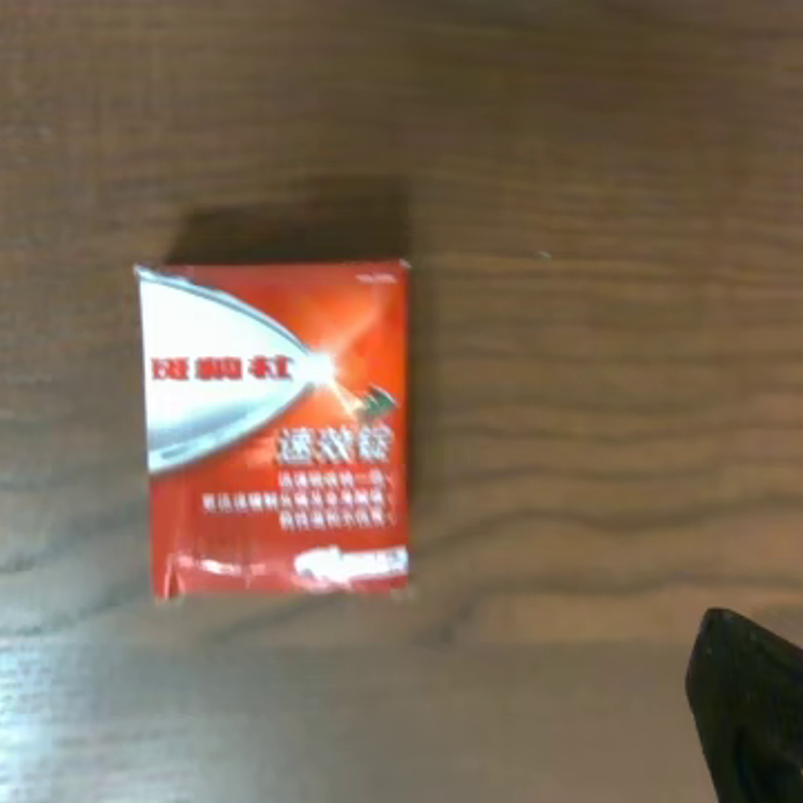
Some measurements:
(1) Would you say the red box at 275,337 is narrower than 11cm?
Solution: yes
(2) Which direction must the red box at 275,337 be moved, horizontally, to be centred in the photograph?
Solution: right
